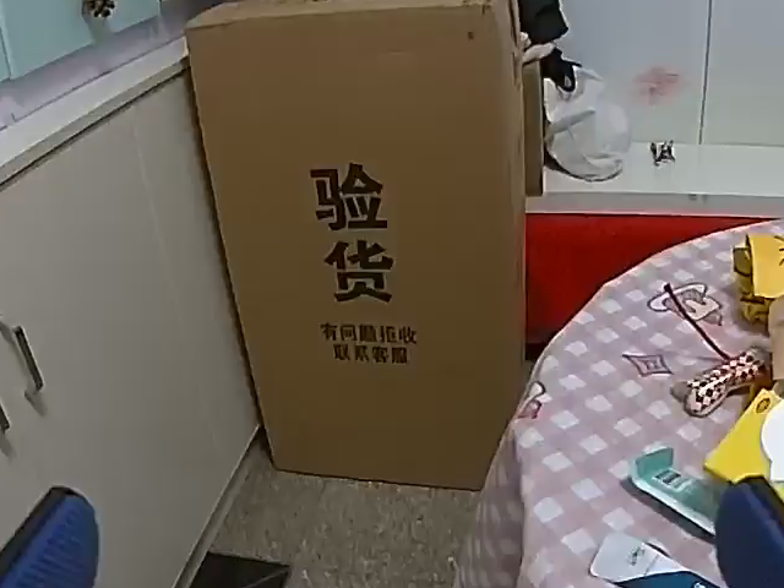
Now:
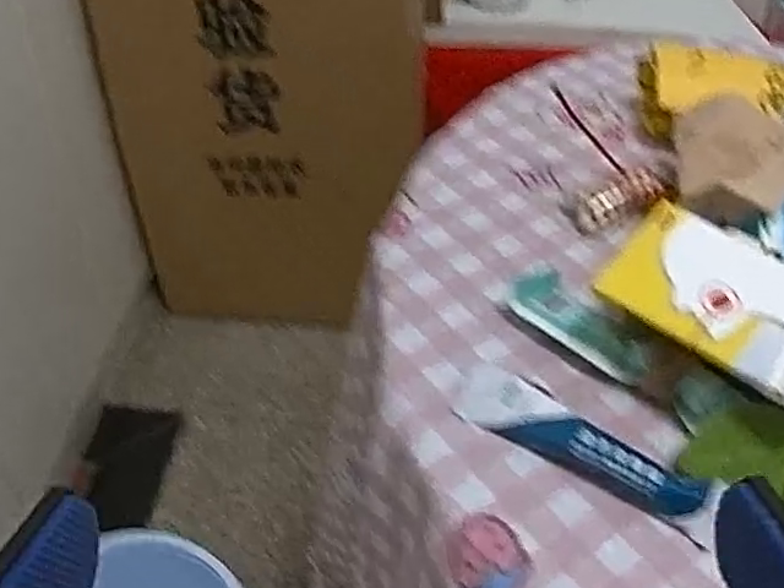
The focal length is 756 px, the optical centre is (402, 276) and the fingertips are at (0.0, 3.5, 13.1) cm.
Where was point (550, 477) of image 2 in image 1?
out of view
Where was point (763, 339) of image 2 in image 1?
out of view
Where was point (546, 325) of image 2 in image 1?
[664, 496]
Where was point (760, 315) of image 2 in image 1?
out of view
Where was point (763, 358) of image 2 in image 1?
out of view
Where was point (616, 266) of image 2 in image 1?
[722, 446]
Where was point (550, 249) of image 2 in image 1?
[664, 430]
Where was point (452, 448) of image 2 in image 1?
out of view
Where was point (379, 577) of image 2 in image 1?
out of view
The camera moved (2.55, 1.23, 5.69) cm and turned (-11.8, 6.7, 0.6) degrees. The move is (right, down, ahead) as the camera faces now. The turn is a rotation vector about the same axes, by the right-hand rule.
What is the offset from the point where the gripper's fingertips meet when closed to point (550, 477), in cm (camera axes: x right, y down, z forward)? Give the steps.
Same point in image 1: out of view, so can't triangulate
Depth by eye: about 25.4 cm
Right of the camera: about 5.2 cm
Down from the camera: about 7.0 cm
From the fingertips = (right, down, depth) - fingertips = (5.2, 7.0, 25.4) - (0.0, 3.5, 13.1) = (5.2, 3.5, 12.3) cm
Between the fingers? no
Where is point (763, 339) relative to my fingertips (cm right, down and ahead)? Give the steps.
Same point in image 1: out of view, so can't triangulate
Depth by eye: about 23.9 cm
Right of the camera: about 12.5 cm
Down from the camera: about 2.2 cm
From the fingertips = (right, down, depth) - fingertips = (12.5, 2.2, 23.9) - (0.0, 3.5, 13.1) = (12.5, -1.3, 10.8) cm
Between the fingers? no
